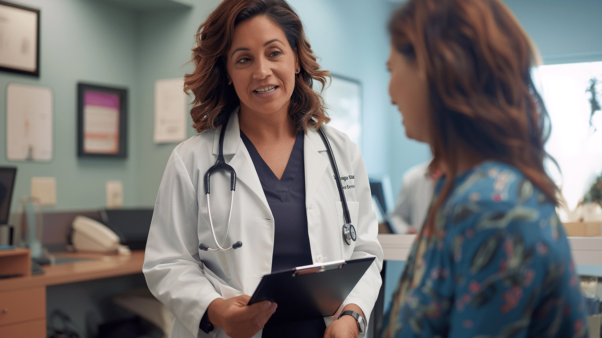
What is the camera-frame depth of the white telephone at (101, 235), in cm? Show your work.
Opposite edges: (72, 243), (128, 247)
True span parallel to the image plane ≈ 32.7 cm
Span in the image = √((128 - 72)² + (247 - 243)²) = 56 px
Focal length ≈ 480 px
Distance from the camera = focal length · true span / span in the image = 480 · 32.7 / 56 = 280.3 cm
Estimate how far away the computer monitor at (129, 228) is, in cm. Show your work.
Opposite edges: (100, 211), (153, 211)
True span parallel to the image plane ≈ 31.6 cm
Span in the image = 153 - 100 = 53 px
Distance from the camera = focal length · true span / span in the image = 480 · 31.6 / 53 = 286.2 cm
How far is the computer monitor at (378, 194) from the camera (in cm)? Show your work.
Opposite edges: (377, 179), (384, 213)
True span parallel to the image plane ≈ 15.7 cm
Span in the image = √((384 - 377)² + (213 - 179)²) = 35 px
Distance from the camera = focal length · true span / span in the image = 480 · 15.7 / 35 = 215.3 cm
